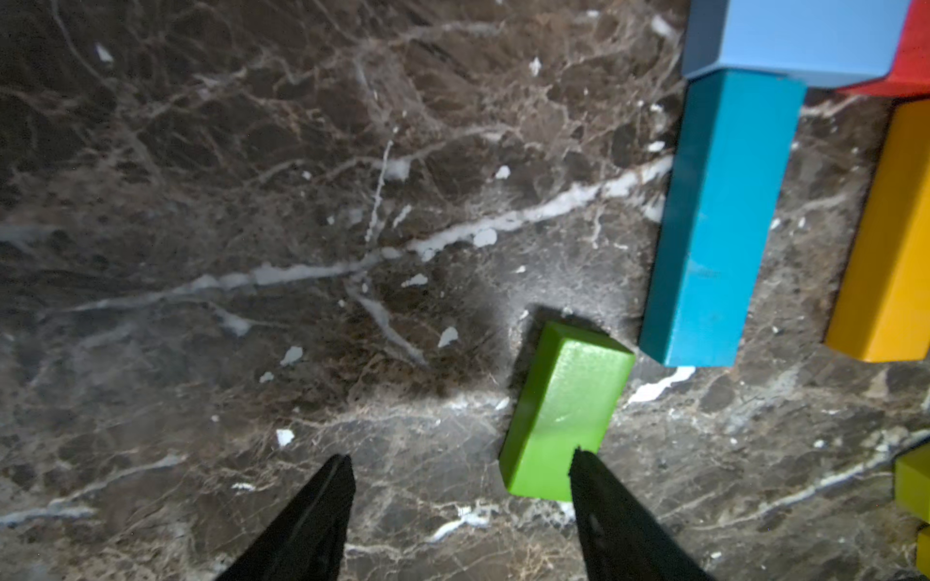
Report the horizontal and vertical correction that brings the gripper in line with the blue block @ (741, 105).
Right: 8.6 centimeters / up: 8.8 centimeters
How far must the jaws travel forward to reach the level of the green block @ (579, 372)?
2.5 centimeters
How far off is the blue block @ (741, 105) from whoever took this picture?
9.8 centimeters
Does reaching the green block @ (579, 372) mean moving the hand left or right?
Right
